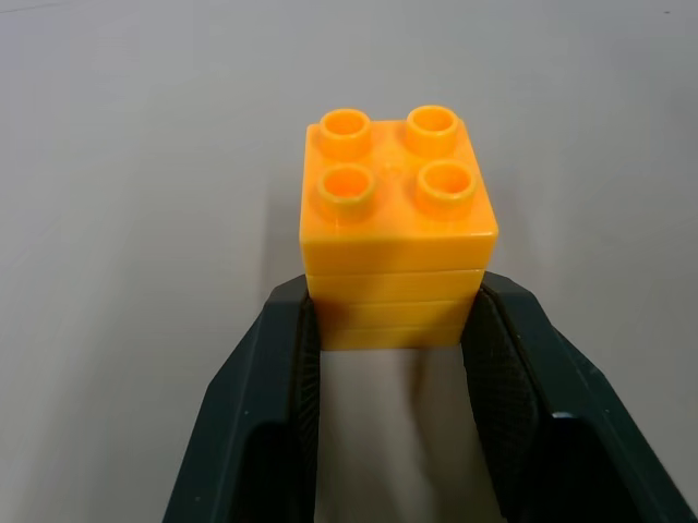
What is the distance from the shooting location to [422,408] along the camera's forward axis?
8.6cm

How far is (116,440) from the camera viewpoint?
0.277 ft

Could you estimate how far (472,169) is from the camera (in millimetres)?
80

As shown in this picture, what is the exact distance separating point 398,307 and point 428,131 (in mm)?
34

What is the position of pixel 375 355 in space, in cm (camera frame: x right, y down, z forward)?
(0.5, 2.0, 9.3)

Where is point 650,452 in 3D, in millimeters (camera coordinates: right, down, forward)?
(40, 25, 56)

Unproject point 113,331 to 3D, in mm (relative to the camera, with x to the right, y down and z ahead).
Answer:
(-56, 16, 99)

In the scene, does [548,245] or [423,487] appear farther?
[548,245]

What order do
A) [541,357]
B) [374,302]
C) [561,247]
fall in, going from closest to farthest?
1. [541,357]
2. [374,302]
3. [561,247]

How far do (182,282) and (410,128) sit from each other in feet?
0.220

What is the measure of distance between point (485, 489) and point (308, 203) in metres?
0.061

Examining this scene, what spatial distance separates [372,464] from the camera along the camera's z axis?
8.1 centimetres

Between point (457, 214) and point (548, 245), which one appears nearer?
point (457, 214)

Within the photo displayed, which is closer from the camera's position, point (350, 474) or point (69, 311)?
point (350, 474)

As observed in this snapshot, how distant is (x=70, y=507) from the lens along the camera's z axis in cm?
7.8

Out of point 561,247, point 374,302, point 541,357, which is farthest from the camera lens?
point 561,247

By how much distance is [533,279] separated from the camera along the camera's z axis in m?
0.103

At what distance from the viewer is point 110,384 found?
0.092 metres

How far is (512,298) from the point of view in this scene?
7.7cm

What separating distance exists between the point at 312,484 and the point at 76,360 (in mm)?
62

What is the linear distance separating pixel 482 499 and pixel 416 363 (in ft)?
0.092

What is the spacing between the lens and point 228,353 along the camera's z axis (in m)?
0.093

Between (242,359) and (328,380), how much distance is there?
0.081ft
